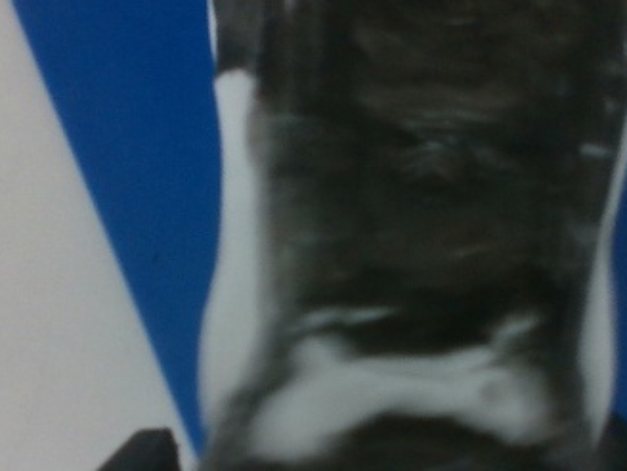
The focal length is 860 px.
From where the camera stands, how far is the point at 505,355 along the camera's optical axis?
0.291 feet

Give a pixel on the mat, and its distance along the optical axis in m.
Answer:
(109, 152), 0.143 m

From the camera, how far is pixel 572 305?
150mm

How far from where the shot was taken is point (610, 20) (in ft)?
0.33

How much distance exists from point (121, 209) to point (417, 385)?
75mm

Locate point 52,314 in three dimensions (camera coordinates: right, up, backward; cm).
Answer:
(-4.5, -1.4, -15.1)

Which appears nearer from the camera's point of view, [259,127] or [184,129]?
[259,127]

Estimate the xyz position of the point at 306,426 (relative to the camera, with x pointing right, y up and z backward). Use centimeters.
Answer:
(-0.1, -1.9, -8.8)

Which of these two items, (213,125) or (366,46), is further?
(213,125)

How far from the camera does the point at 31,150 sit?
0.14 metres

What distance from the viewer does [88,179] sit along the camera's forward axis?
144mm

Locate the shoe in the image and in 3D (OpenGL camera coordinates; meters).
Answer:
(415, 209), at (0.011, 0.003, -0.092)

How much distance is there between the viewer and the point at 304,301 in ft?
0.30

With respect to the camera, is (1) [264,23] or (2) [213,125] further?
(2) [213,125]

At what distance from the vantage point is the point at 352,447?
0.09 meters

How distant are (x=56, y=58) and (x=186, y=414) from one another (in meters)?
0.07

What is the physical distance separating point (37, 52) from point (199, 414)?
6.8cm

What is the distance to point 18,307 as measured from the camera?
150 mm

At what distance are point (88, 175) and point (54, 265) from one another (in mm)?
17
